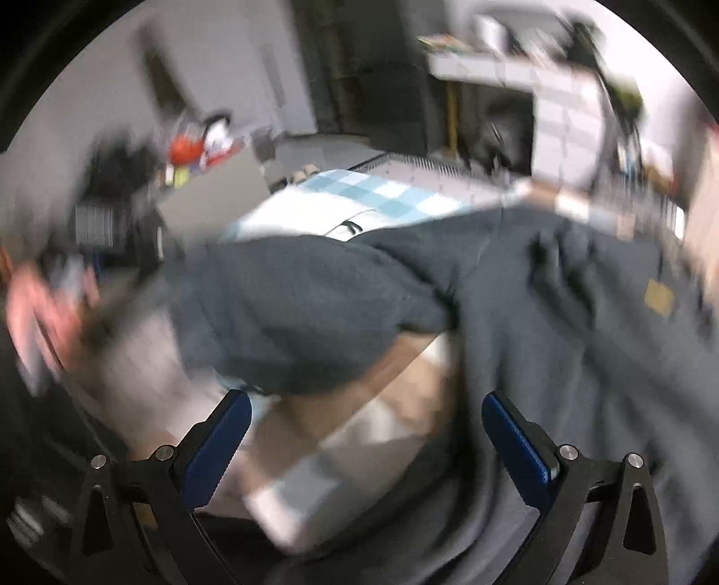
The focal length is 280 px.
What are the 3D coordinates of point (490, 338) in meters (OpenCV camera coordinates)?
(0.096, 0.022, 0.201)

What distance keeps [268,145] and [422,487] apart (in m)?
1.495

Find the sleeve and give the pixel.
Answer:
[296, 315]

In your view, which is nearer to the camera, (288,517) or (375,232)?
(288,517)

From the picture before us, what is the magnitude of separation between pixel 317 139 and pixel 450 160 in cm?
127.9

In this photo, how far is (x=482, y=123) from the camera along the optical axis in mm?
1129

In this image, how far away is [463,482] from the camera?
12.4 centimetres

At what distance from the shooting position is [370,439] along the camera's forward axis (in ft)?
0.705

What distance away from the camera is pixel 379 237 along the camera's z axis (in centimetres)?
31.8

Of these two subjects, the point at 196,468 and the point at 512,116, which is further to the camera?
the point at 512,116

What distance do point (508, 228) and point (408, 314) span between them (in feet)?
0.508

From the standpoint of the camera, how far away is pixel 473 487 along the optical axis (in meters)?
0.118

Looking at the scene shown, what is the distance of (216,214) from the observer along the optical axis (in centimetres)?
85.5

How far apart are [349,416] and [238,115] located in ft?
9.051

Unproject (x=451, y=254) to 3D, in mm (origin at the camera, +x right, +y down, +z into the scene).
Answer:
(83, -54, 261)

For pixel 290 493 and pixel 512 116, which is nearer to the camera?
pixel 290 493

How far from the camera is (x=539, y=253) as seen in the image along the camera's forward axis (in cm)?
25.4

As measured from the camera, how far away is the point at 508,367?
183 mm
